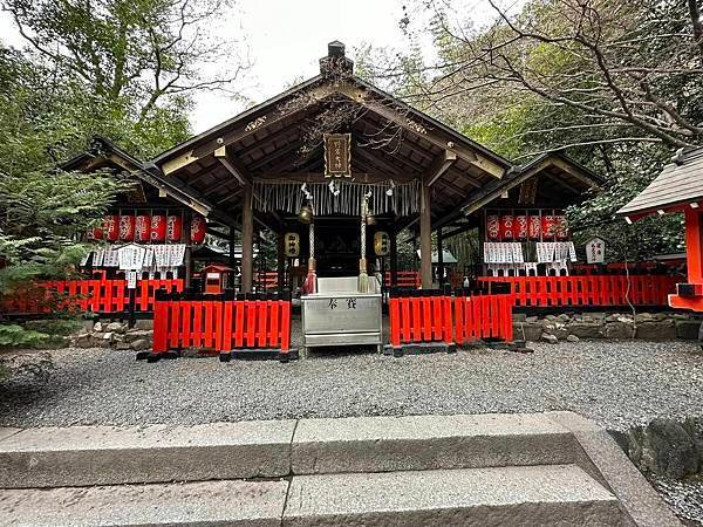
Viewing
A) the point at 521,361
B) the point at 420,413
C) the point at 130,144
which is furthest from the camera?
the point at 130,144

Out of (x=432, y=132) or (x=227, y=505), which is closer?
(x=227, y=505)

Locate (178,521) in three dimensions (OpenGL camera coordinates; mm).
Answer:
(-1172, -1752, -2219)

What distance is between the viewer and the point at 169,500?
8.01 feet

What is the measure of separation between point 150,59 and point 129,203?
1174 cm

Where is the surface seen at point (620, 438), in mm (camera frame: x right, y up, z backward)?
(2400, -1563, -2920)

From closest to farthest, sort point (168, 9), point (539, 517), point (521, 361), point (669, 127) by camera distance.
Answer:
point (539, 517) < point (521, 361) < point (669, 127) < point (168, 9)

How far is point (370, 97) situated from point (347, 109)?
54 centimetres

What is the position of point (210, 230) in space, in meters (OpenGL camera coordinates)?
(-5.22, 1.24, -12.10)

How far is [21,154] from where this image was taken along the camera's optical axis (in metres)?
4.31

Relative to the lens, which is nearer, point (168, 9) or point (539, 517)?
point (539, 517)

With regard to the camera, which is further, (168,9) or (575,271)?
(168,9)

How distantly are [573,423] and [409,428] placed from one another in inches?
61.3

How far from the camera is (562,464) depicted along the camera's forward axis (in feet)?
9.18

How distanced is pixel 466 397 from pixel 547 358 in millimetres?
2627

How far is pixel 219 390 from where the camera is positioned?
399 cm

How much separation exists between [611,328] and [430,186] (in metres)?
4.85

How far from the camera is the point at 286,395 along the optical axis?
3.80 m

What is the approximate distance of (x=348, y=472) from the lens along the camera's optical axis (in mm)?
2709

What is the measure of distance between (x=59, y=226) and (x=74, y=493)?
3.33 m

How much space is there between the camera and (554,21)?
5.88 metres

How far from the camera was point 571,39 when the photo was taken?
4.51 meters

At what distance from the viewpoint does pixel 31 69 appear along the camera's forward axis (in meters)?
10.8
